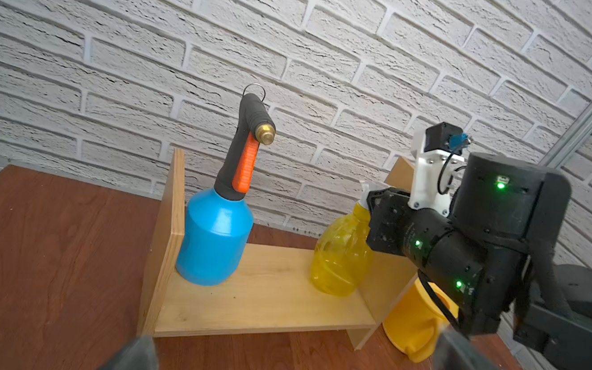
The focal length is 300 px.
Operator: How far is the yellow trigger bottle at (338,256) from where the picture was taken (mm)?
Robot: 441
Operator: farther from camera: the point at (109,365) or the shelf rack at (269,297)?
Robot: shelf rack at (269,297)
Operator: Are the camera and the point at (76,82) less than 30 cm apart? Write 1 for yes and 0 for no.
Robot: 0
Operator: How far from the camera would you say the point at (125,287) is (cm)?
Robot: 45.7
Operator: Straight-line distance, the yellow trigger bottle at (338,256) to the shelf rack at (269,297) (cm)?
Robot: 11.7
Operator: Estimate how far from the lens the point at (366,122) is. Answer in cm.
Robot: 64.9
